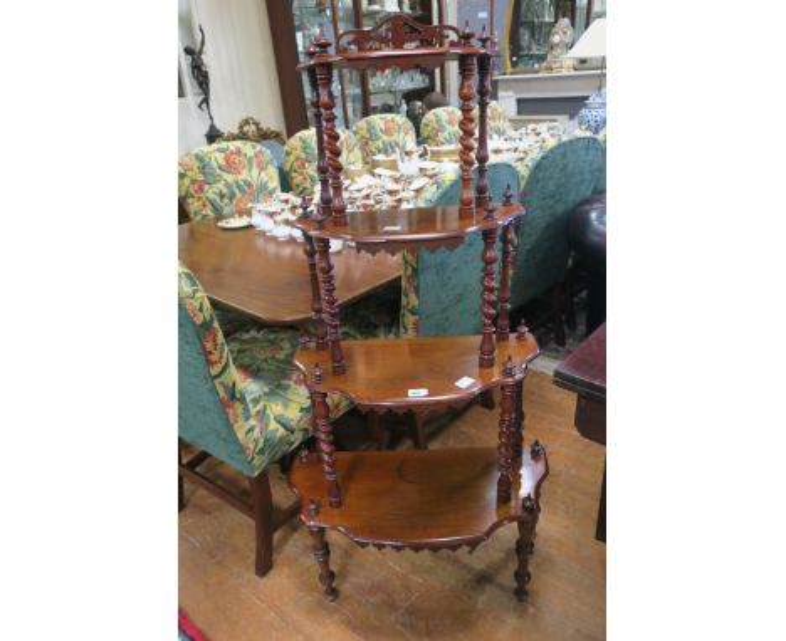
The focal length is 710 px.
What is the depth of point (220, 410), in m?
1.599
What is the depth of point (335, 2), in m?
4.290
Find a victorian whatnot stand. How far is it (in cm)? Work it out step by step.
Position in the image: (420, 361)
Edges: (400, 14), (425, 547)
Apparent span = √((425 − 400)² + (547 − 14)²) = 534 px
Actual span ≈ 117.9 cm
Distance = focal length × actual span ÷ apparent span = 710 × 117.9 ÷ 534 = 156.8 cm
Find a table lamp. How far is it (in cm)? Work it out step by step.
Position in the image: (598, 98)
Edges: (593, 22), (593, 133)
Apparent span = 133 − 22 = 111 px
Actual span ≈ 55.5 cm
Distance = focal length × actual span ÷ apparent span = 710 × 55.5 ÷ 111 = 355.0 cm
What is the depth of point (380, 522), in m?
1.630
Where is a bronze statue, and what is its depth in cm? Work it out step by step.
Position in the image: (202, 84)
Edges: (200, 26), (212, 143)
Apparent span = √((212 − 200)² + (143 − 26)²) = 118 px
Actual span ≈ 69.4 cm
Distance = focal length × actual span ÷ apparent span = 710 × 69.4 ÷ 118 = 417.6 cm
